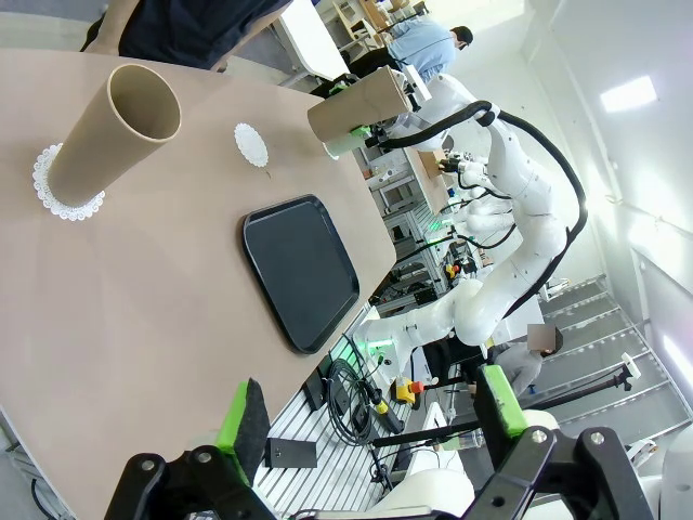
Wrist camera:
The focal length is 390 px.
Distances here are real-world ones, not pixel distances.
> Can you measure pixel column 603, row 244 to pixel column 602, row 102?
2.00 metres.
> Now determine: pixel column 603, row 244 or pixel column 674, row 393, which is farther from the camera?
Pixel column 603, row 244.
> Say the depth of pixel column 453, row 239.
2.61 metres.
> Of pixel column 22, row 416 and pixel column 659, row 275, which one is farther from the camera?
Pixel column 659, row 275.
